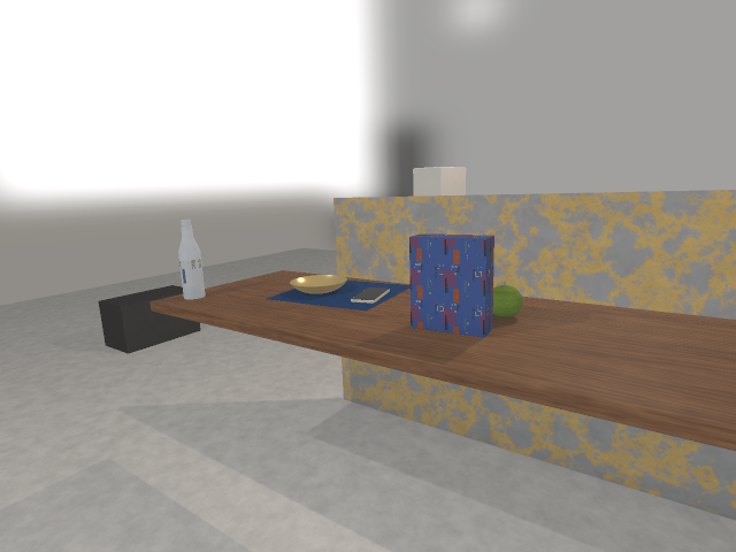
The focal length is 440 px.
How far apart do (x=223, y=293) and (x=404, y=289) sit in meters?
0.548

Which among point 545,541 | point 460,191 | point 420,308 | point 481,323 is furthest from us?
point 460,191

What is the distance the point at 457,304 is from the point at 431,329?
0.270ft

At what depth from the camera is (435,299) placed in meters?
0.922

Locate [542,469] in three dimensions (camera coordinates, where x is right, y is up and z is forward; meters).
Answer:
(0.610, -0.678, 1.554)

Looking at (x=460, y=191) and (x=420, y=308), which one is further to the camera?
(x=460, y=191)

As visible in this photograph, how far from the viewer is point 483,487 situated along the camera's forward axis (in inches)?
58.16

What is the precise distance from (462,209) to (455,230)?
0.262ft

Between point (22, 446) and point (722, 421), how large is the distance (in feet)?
7.572

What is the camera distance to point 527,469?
1557 millimetres

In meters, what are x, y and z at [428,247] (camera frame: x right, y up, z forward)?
(0.123, 0.058, 0.908)

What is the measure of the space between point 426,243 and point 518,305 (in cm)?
26.0

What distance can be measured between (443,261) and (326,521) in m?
0.941

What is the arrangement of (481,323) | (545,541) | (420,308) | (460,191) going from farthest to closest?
(460,191) > (545,541) > (420,308) > (481,323)

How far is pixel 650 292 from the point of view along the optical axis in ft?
4.312

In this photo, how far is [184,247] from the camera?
1269 mm

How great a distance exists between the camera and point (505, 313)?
0.983 meters

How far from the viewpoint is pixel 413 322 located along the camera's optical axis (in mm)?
958

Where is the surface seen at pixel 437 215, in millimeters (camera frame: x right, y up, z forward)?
(261, 226, 1666)

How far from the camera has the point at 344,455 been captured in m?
1.677

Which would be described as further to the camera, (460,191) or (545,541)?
(460,191)

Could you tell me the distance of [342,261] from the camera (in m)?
1.974

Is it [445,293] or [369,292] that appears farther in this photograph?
[369,292]
